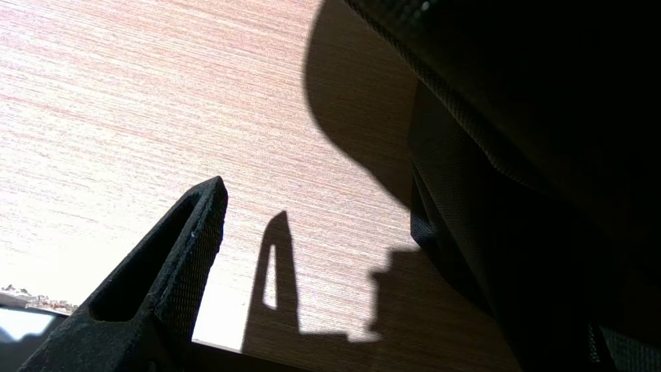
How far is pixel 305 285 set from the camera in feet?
0.512

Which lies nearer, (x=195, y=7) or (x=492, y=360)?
(x=492, y=360)

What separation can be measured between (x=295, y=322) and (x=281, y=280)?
0.016 m

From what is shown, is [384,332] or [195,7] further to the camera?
[195,7]

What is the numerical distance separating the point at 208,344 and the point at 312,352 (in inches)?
1.38

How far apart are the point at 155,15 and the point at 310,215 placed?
0.113 metres

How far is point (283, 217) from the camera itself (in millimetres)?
165

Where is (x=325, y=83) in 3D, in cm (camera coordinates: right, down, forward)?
(-0.2, -4.4, 18.9)

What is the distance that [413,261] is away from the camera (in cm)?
16.2

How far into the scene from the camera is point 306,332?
0.150 meters

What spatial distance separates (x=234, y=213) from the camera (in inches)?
6.47

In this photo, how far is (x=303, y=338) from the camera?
0.149m

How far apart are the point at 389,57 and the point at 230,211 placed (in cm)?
9.9

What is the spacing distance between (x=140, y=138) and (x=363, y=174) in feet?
0.287

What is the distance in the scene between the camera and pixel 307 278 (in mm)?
157

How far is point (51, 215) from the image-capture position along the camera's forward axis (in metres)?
0.160

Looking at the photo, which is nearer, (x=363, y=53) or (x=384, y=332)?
(x=384, y=332)

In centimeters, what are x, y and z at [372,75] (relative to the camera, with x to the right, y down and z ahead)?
(1.9, -4.8, 19.2)

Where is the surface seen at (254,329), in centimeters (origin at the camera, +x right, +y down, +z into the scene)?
(-2.6, 5.0, 14.9)

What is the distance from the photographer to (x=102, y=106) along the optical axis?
0.177m
